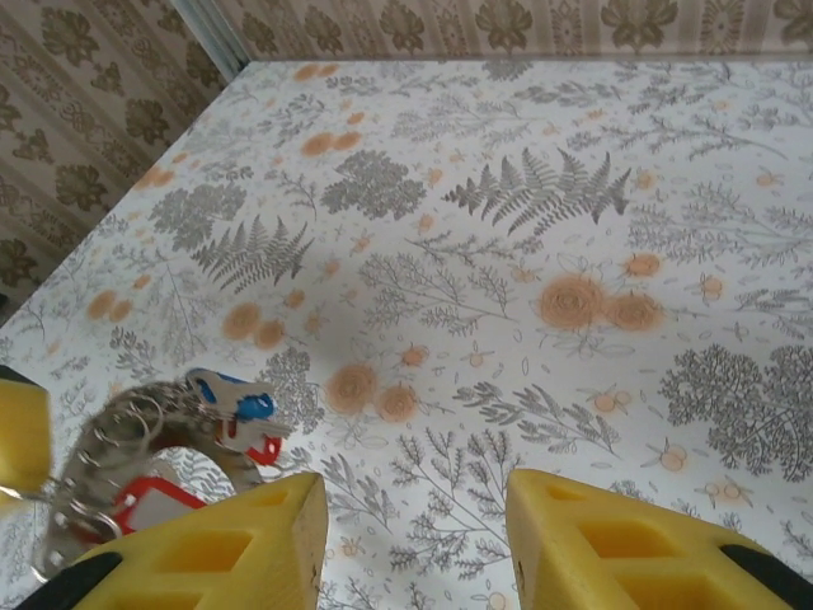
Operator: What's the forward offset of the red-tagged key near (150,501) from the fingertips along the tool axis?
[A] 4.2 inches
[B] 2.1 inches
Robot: [B] 2.1 inches
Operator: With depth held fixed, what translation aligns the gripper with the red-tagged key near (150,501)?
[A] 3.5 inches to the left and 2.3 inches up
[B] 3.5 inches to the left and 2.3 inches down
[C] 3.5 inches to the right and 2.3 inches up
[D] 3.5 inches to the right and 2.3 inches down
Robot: [B] 3.5 inches to the left and 2.3 inches down
